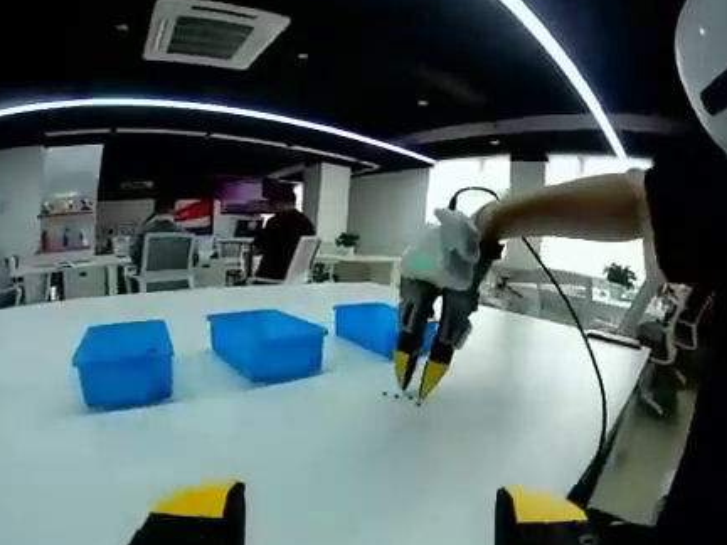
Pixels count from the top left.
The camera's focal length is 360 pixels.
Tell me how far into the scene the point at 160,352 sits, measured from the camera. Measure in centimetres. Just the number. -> 32.6
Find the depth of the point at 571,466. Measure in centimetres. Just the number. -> 23.4
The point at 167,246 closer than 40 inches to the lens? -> Nope
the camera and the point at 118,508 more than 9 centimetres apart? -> Yep
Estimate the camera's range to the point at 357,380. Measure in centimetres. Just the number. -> 40.0
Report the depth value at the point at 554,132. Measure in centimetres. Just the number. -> 333.5
